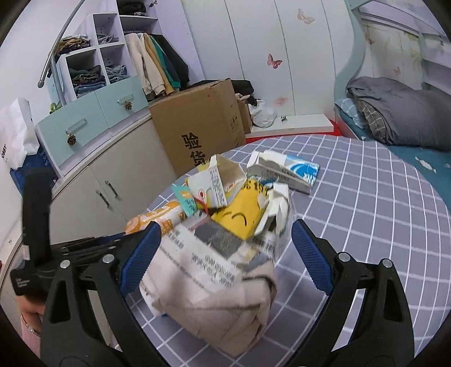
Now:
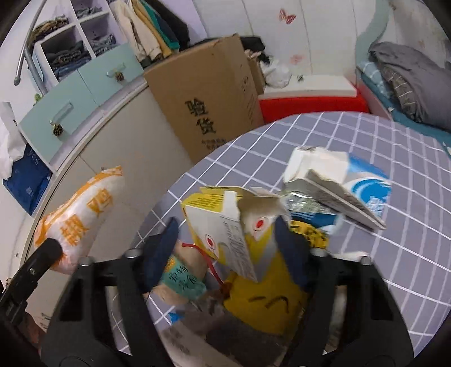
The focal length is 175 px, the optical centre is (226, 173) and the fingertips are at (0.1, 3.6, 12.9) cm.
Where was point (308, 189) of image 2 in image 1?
[262, 173]
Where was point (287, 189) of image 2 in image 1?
[249, 173]
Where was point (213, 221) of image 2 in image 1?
[204, 174]
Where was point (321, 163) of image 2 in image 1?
[268, 155]
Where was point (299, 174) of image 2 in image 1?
[255, 163]
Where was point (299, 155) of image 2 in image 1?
[256, 154]
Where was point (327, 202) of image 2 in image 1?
[273, 178]
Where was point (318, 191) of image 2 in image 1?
[266, 171]
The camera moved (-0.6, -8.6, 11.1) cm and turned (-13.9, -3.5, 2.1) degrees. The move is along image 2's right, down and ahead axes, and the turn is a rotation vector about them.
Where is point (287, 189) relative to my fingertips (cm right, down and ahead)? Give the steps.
Same point in image 1: (249, 173)
Lens distortion: small
Without the rotation = (249, 173) rotated by (13.9, 3.5, -2.1) degrees = (260, 128)
Shift in y = 128 - 189 = -61 px
Pixels from centre = 128 - 173 = -45 px
Depth = (focal length * move down - pixels from centre * move ahead) / shift = (175 * (-8.6) - (-45) * 11.1) / (-61) = (-1505 - (-499.5)) / (-61) = -1005.5 / (-61) = 16.5 cm
Right of the camera ≈ 6.0 cm
Down from the camera ≈ 1.5 cm
Offset = (right, down, depth) - fingertips = (6.0, 1.5, 16.5) - (0.1, 3.6, 12.9) = (5.9, -2.1, 3.6) cm
Between the fingers? no
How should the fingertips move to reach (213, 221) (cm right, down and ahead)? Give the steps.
Same point in image 1: (204, 174)
Lens distortion: small
Without the rotation = (204, 174) rotated by (13.9, 3.5, -2.1) degrees = (214, 132)
Shift in y = 132 - 221 = -89 px
Pixels from centre = 132 - 173 = -41 px
Depth = (focal length * move down - pixels from centre * move ahead) / shift = (175 * (-8.6) - (-41) * 11.1) / (-89) = (-1505 - (-455.1)) / (-89) = -1049.9 / (-89) = 11.8 cm
Right of the camera = (x - centre x) * depth / focal length = (213 - 226) * 11.8 / 175 = -0.9 cm
Down from the camera = (y - centre y) * depth / focal length = (221 - 173) * 11.8 / 175 = 3.2 cm
Offset = (right, down, depth) - fingertips = (-0.9, 3.2, 11.8) - (0.1, 3.6, 12.9) = (-1.0, -0.4, -1.1) cm
Between the fingers? yes
